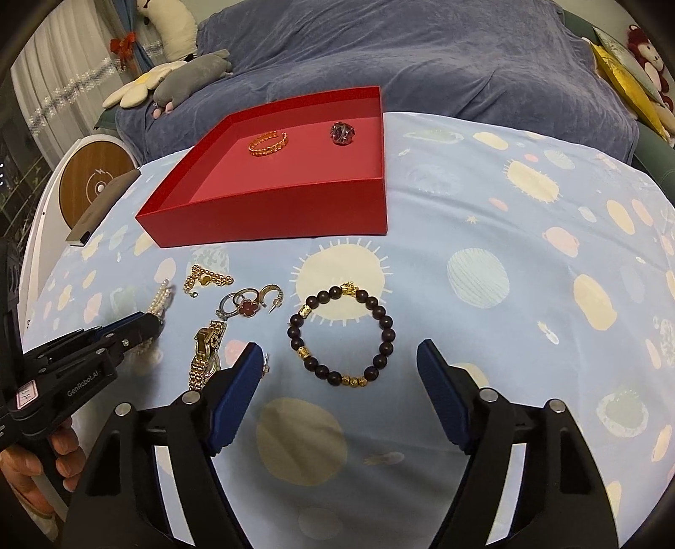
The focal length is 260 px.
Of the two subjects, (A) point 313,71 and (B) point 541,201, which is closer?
(B) point 541,201

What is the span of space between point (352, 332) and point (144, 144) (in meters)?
1.325

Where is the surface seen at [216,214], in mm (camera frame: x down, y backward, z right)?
(-47, -187, -96)

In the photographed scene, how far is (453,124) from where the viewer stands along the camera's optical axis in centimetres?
27.9

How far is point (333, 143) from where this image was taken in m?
0.288

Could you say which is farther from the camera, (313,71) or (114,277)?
(313,71)

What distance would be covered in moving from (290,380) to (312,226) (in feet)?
0.356

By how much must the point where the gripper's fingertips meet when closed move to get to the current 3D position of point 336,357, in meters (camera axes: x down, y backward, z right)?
(0.011, -0.014, -0.002)

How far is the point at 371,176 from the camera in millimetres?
232

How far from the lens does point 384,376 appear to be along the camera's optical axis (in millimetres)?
132

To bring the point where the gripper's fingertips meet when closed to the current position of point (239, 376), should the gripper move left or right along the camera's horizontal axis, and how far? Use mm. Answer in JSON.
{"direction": "left", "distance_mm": 38}

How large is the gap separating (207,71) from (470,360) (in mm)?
1401

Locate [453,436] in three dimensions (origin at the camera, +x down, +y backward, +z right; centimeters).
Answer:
(5.4, -6.7, 3.8)

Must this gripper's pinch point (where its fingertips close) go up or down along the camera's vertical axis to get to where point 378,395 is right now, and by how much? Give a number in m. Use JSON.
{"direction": "down", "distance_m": 0.028}

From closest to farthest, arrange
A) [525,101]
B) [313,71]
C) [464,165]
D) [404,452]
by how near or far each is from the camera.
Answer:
[404,452]
[464,165]
[525,101]
[313,71]

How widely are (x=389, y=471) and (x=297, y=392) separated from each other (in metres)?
0.067

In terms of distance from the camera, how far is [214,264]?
20.3 centimetres

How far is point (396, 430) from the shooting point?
11.3cm

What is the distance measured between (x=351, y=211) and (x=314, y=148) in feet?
0.535

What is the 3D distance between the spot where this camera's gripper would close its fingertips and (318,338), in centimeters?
2.7

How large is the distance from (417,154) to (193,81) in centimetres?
118.7

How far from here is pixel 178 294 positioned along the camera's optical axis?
194 millimetres

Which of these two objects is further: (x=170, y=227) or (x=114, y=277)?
(x=114, y=277)

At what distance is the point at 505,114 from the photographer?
53.4 cm

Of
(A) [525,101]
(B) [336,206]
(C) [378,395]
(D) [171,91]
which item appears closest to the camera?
(C) [378,395]

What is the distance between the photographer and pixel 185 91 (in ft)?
2.610

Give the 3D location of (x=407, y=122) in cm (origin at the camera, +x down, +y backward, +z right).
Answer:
(-19.9, -29.2, 9.2)
